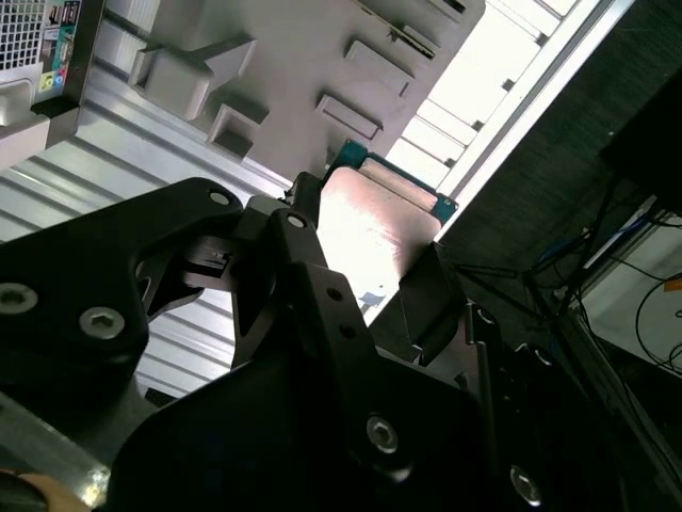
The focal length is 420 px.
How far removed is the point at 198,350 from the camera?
526 millimetres

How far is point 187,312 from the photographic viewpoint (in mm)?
496

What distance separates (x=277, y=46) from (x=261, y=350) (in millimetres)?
308

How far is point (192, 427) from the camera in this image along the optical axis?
6.0 centimetres

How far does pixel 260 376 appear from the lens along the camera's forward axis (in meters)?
0.073

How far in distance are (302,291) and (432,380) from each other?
0.034 m

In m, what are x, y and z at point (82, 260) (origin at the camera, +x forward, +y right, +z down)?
(0.073, -0.045, 0.001)

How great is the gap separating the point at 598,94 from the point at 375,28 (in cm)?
106.3

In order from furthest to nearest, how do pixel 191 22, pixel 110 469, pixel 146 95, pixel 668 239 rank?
pixel 668 239, pixel 191 22, pixel 146 95, pixel 110 469

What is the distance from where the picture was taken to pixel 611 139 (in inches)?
46.45

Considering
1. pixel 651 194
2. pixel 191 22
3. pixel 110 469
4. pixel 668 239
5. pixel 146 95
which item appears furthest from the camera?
pixel 668 239

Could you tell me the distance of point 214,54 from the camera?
0.824 ft

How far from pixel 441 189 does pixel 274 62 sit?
0.188 m

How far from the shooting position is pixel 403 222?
0.146 meters

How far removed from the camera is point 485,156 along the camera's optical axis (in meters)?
0.384

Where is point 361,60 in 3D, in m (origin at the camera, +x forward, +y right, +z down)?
(0.329, 0.017, -0.150)

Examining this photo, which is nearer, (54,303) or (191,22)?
(54,303)

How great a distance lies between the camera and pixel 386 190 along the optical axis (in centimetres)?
14.0

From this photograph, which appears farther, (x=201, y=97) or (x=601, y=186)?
(x=601, y=186)

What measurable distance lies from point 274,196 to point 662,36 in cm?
117.7

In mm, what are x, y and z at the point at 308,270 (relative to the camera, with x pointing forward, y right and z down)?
(91, -7, 4)

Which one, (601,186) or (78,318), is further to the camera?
(601,186)

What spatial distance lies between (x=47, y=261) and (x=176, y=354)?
19.84 inches
